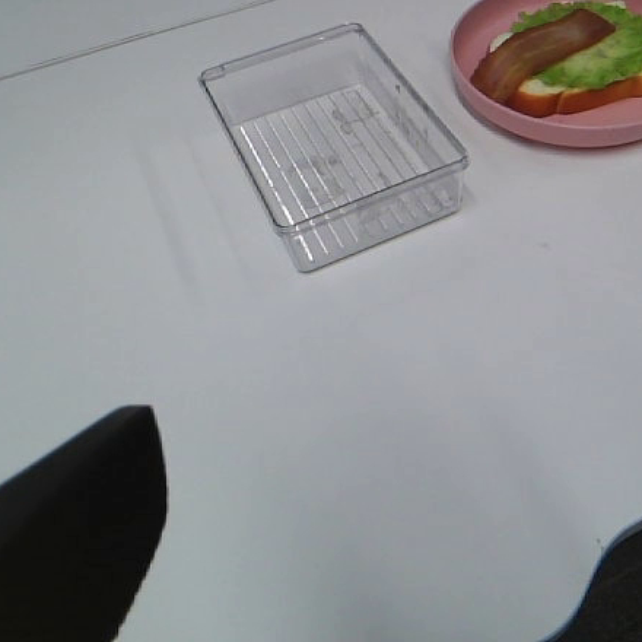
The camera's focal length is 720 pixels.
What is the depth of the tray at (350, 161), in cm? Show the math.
Physical size ~ 13.7 cm
Edges: (253, 179), (418, 95)
Size in pixels = sqrt((418 - 253)**2 + (179 - 95)**2) = 185 px
Depth = focal length * physical size / size in pixels = 720 * 13.7 / 185 = 53.3 cm
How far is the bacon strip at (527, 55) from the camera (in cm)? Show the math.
Physical size ~ 11.6 cm
Edges: (477, 88), (594, 13)
Size in pixels = sqrt((594 - 477)**2 + (88 - 13)**2) = 139 px
Depth = focal length * physical size / size in pixels = 720 * 11.6 / 139 = 60.1 cm
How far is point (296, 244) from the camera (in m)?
0.460
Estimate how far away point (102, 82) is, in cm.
62.1
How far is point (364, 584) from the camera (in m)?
0.343
